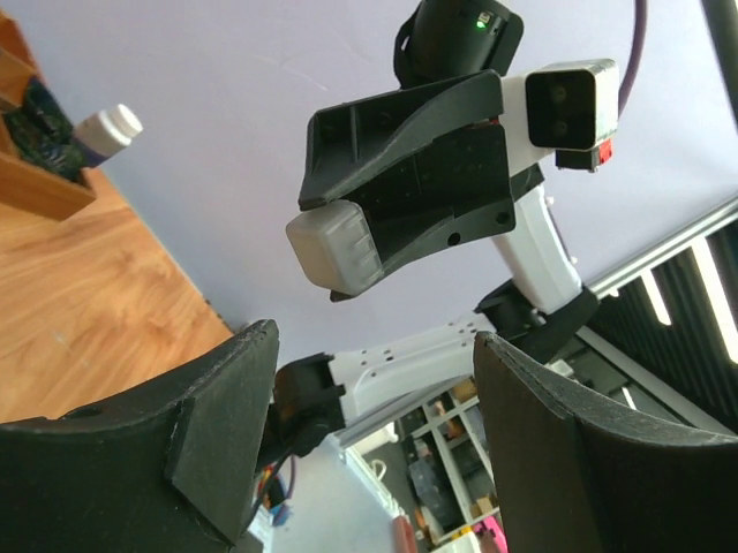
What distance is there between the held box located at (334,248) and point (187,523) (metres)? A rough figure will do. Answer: 0.12
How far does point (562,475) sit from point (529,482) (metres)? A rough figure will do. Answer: 0.02
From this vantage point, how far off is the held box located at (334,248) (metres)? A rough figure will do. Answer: 0.18
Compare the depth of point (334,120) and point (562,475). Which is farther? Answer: point (334,120)
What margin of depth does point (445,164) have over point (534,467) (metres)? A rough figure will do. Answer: 0.17
